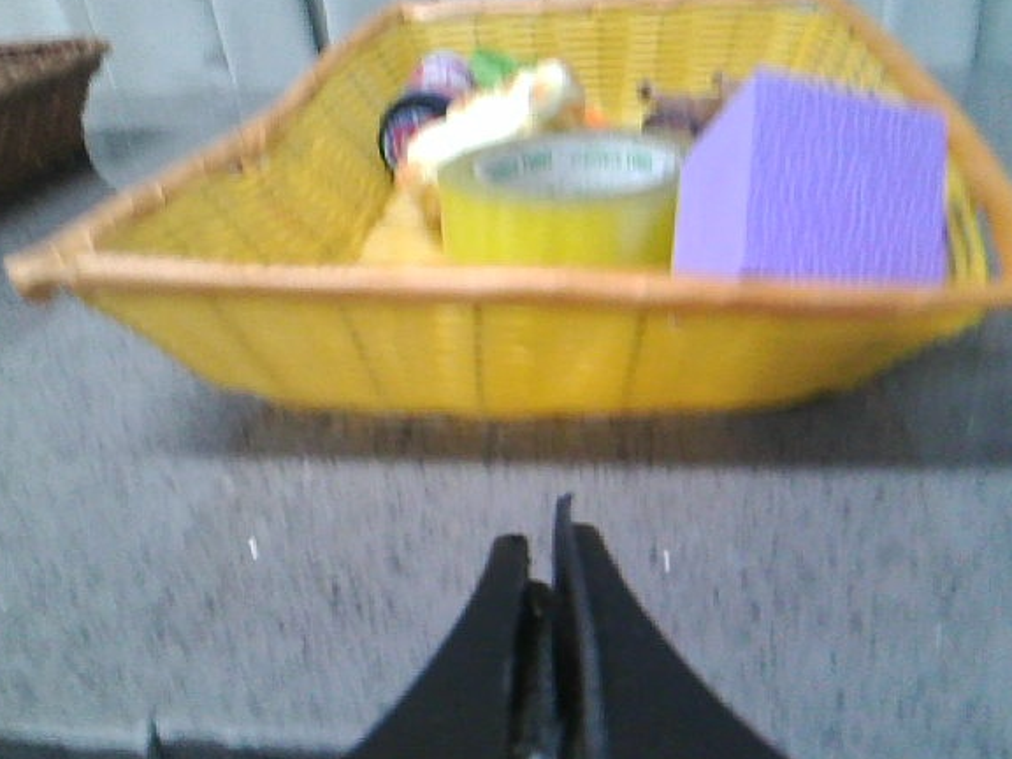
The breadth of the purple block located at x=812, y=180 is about 8 cm.
